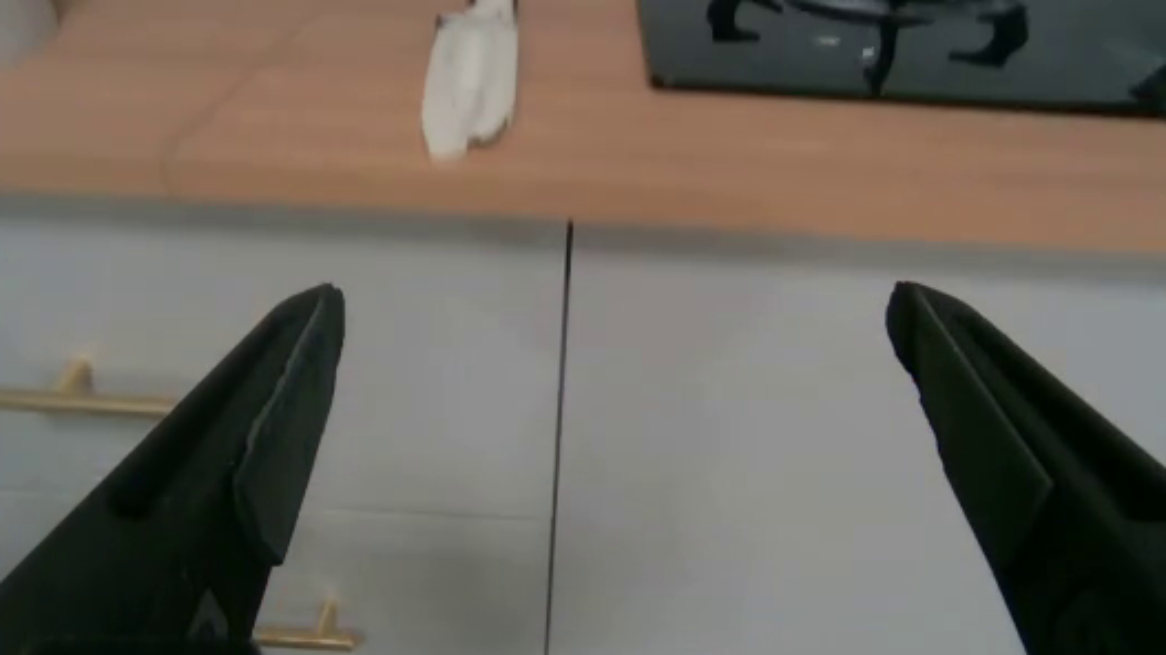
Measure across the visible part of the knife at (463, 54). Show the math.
Physical span ≈ 3.8 cm
Endpoints: (431, 50), (516, 63)
Apparent span = √((516 - 431)² + (63 - 50)²) = 86 px
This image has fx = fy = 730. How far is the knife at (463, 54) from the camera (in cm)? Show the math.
Distance from the camera = focal length · physical span / apparent span = 730 · 3.8 / 86 = 32.3 cm
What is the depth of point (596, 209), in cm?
28.9
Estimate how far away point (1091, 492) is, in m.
0.078
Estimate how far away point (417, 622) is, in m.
0.578
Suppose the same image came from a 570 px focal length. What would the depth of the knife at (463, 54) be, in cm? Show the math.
Distance from the camera = focal length · physical span / apparent span = 570 · 3.8 / 86 = 25.2 cm
